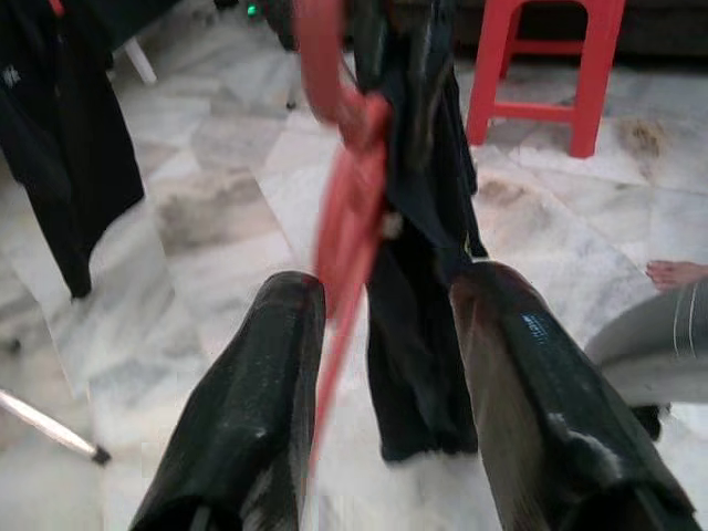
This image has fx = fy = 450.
Comparing how far point (135, 398) and point (236, 226) are from the camera, the nearer is point (135, 398).
distance from point (236, 226) to point (329, 493) is roughly 69.2 cm
Point (32, 477) lies at roughly 85.0 cm from the camera.
The z-distance from the camera to point (543, 208) is 105.6 cm.
Point (329, 493) lies at roughly 76.9 cm from the camera.
The 3D distance between point (166, 207) and point (32, 477) comes to 70.1 cm.
Point (500, 177) has a depth from the camera of 113.6 cm.
In camera coordinates, point (166, 207) has a depth of 124.6 cm.
